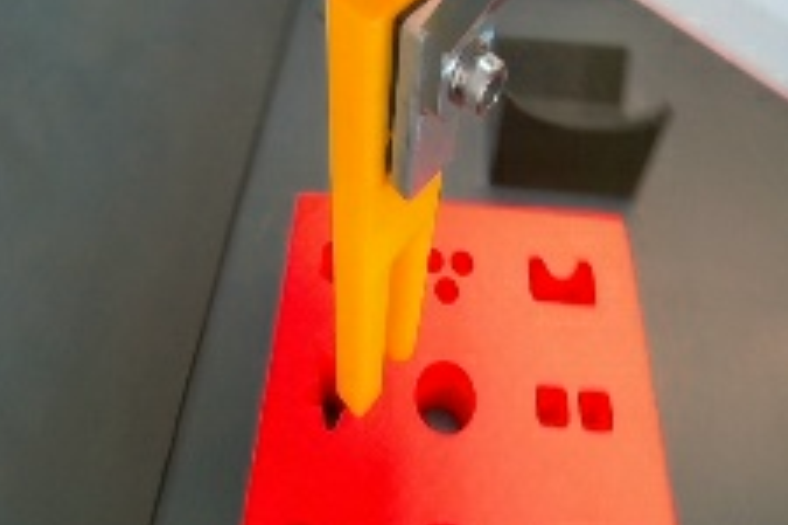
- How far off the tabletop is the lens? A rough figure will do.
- 0.35 meters
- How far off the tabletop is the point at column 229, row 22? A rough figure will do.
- 0.05 meters
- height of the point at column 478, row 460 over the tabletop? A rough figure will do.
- 0.05 meters
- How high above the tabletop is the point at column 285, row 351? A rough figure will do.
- 0.05 meters
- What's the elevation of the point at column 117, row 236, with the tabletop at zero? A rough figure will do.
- 0.06 meters
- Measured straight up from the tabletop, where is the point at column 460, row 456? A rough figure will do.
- 0.05 meters
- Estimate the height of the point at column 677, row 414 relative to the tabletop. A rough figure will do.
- 0.00 meters
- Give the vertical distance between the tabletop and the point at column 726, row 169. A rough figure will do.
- 0.00 meters
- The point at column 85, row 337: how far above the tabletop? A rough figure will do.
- 0.06 meters
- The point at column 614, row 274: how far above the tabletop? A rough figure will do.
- 0.05 meters
